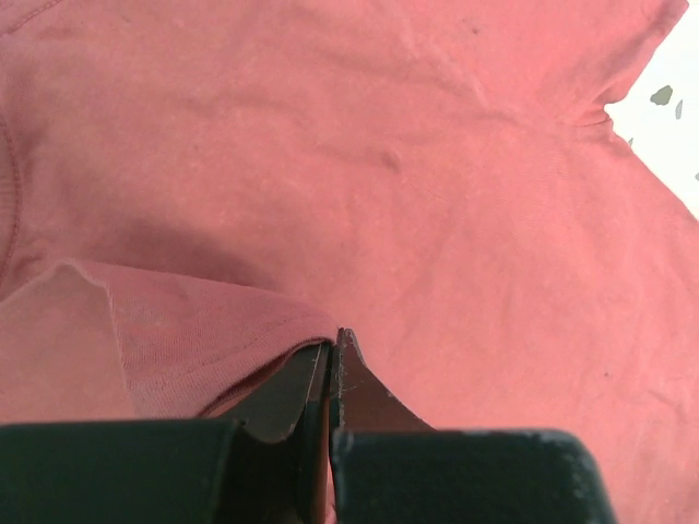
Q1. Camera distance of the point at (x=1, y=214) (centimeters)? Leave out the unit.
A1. 16

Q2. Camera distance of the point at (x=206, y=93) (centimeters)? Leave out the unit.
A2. 18

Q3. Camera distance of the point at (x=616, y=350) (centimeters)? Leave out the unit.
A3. 30

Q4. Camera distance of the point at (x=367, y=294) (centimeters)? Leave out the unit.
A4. 22

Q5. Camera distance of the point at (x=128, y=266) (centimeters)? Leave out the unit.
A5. 16

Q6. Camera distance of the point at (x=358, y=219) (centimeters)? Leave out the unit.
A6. 21

